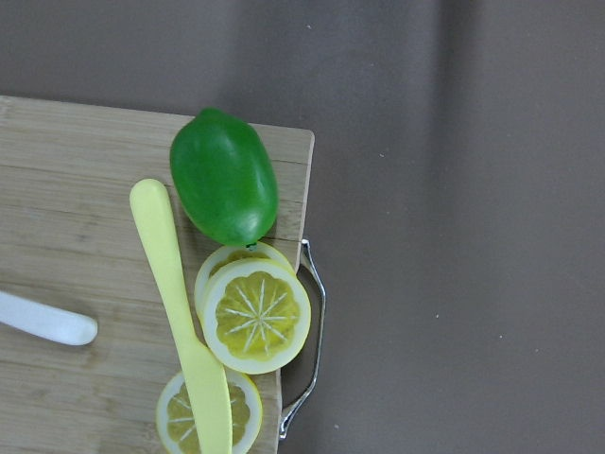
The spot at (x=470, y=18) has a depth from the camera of 268 millimeters.
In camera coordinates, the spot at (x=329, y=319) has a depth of 261 millimeters.
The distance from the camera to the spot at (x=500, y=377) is 258 millimeters.
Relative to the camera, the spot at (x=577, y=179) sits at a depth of 262 millimeters.
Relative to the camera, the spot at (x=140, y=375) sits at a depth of 245 millimeters.
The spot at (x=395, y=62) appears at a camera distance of 268 millimeters.
